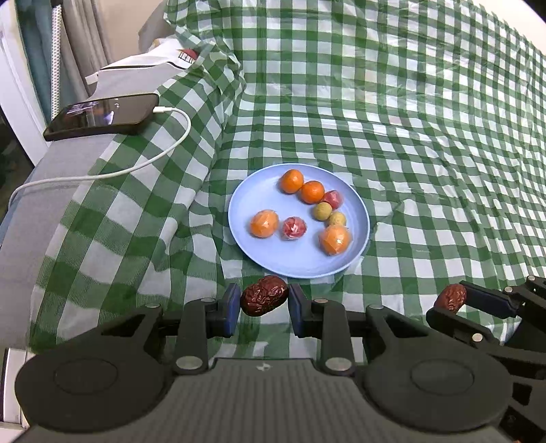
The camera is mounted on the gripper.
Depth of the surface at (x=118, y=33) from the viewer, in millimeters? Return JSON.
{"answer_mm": 598}

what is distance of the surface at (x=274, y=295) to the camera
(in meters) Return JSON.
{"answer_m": 0.133}

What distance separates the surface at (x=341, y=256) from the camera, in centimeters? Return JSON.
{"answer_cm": 32.4}

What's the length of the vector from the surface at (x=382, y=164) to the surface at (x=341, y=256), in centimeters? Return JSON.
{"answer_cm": 24.1}

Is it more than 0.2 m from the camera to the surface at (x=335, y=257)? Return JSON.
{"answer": true}

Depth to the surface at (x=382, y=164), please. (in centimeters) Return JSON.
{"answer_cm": 44.8}

